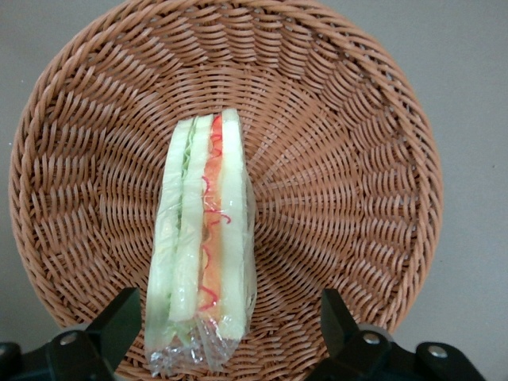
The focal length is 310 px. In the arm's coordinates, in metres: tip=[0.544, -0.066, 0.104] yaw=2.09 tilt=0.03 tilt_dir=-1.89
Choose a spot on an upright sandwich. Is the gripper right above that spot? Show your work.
Upright sandwich: at (205, 247)
Spot straight below the gripper: (233, 293)
Error right in the picture ≈ -0.013 m
Error up in the picture ≈ 0.025 m
Picture right, in the arm's axes = (cos(yaw), sin(yaw)) = (cos(2.09), sin(2.09)) = (-0.496, 0.868)
Picture up, in the arm's axes = (-sin(yaw), cos(yaw)) = (-0.868, -0.496)
Move = error right * picture right + error up * picture up = -0.013 * (-0.496, 0.868) + 0.025 * (-0.868, -0.496) = (-0.015, -0.024) m
Goal = tip + move = (0.544, -0.066) + (-0.015, -0.024) = (0.529, -0.090) m
Length of the move = sqrt((-0.015)^2 + (-0.024)^2) = 0.028 m
Lined up (within 0.02 m)? 0.028 >= 0.02, so no
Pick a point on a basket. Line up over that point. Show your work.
Basket: at (349, 183)
Spot straight below the gripper: (233, 293)
Error right in the picture ≈ 0.085 m
Error up in the picture ≈ 0.048 m
Picture right, in the arm's axes = (cos(yaw), sin(yaw)) = (cos(2.09), sin(2.09)) = (-0.496, 0.868)
Picture up, in the arm's axes = (-sin(yaw), cos(yaw)) = (-0.868, -0.496)
Move = error right * picture right + error up * picture up = 0.085 * (-0.496, 0.868) + 0.048 * (-0.868, -0.496) = (-0.084, 0.050) m
Goal = tip + move = (0.544, -0.066) + (-0.084, 0.050) = (0.460, -0.016) m
Length of the move = sqrt((-0.084)^2 + 0.050^2) = 0.098 m
Lined up already (within 0.02 m)? 0.098 >= 0.02, so no
